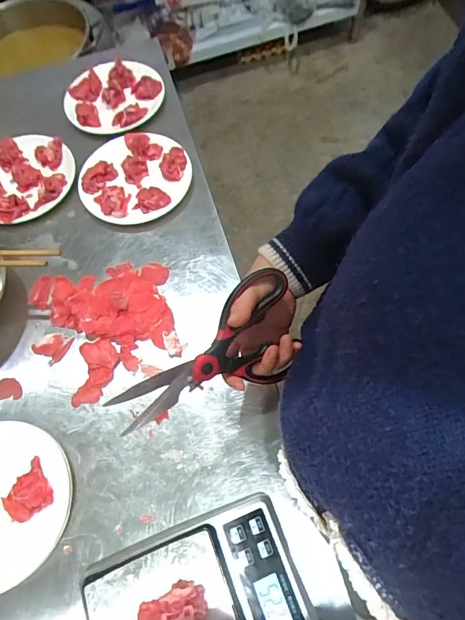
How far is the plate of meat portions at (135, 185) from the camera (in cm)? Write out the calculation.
Edge pixels: (77, 180), (192, 180)
Physical span ≈ 17.8 cm
Span in the image = 192 − 77 = 115 px
Focal length ≈ 400 px
Distance from the camera = focal length × physical span / span in the image = 400 × 17.8 / 115 = 61.9 cm
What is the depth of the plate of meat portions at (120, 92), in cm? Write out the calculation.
Edge pixels: (64, 97), (164, 97)
Physical span ≈ 17.8 cm
Span in the image = 164 − 64 = 100 px
Distance from the camera = focal length × physical span / span in the image = 400 × 17.8 / 100 = 71.2 cm
